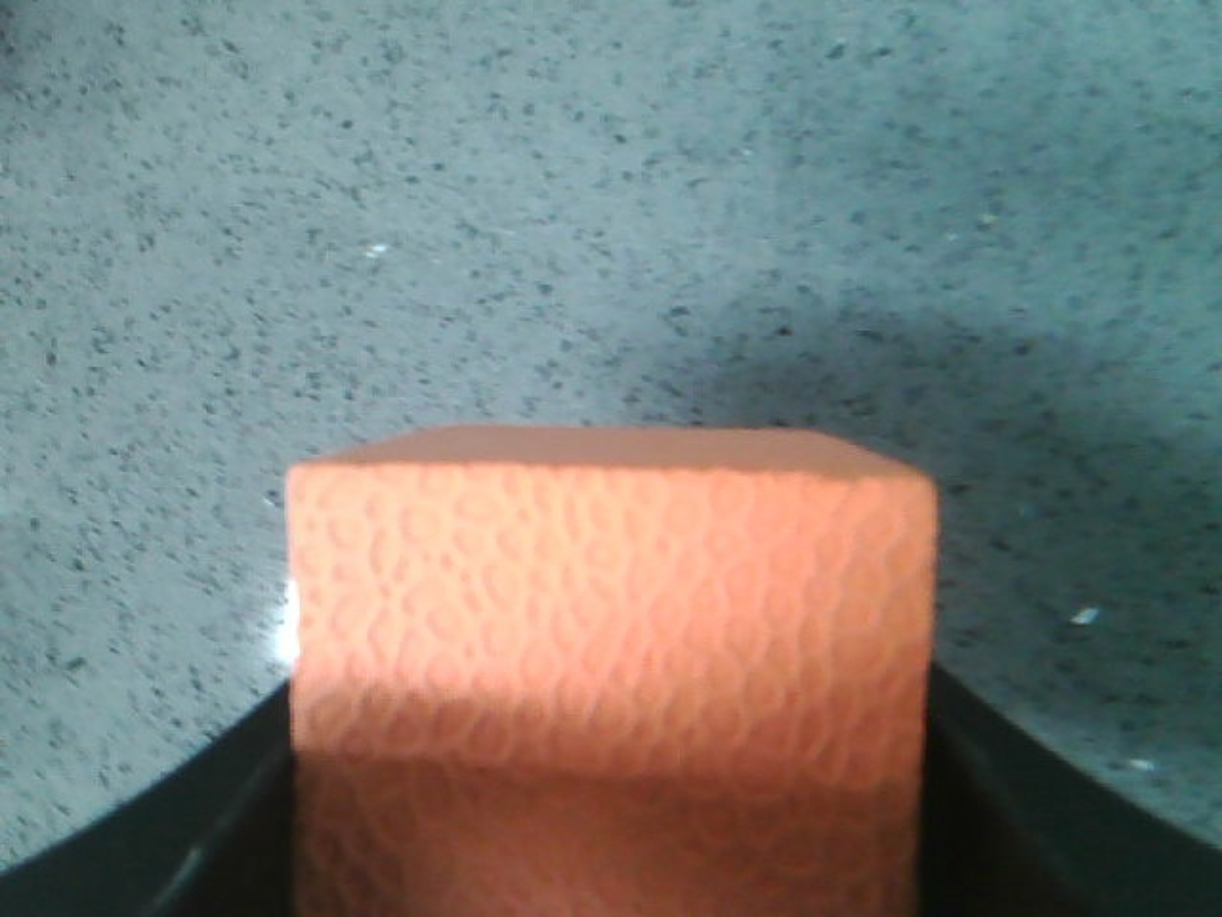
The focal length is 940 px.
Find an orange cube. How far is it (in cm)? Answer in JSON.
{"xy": [613, 669], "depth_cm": 8.6}
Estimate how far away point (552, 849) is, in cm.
8.7
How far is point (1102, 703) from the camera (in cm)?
19.8
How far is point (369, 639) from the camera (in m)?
0.09
